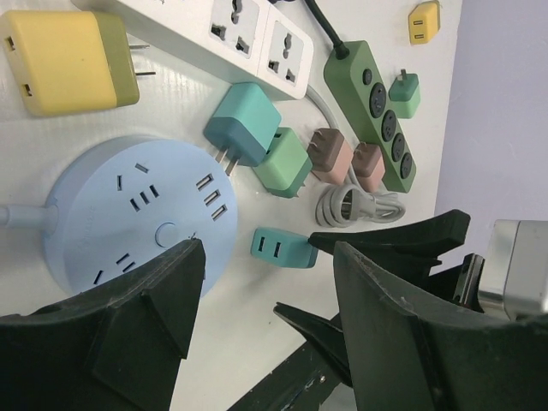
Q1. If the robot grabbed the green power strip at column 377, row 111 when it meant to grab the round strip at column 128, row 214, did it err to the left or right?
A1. Right.

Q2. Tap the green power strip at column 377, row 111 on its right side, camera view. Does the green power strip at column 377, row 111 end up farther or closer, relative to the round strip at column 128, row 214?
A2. Closer.

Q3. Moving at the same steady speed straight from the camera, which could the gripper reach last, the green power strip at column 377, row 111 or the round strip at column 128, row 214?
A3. The green power strip.

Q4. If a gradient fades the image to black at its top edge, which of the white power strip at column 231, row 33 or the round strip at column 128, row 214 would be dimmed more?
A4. The white power strip.

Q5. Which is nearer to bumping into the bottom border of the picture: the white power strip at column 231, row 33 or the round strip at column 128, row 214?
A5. The round strip.

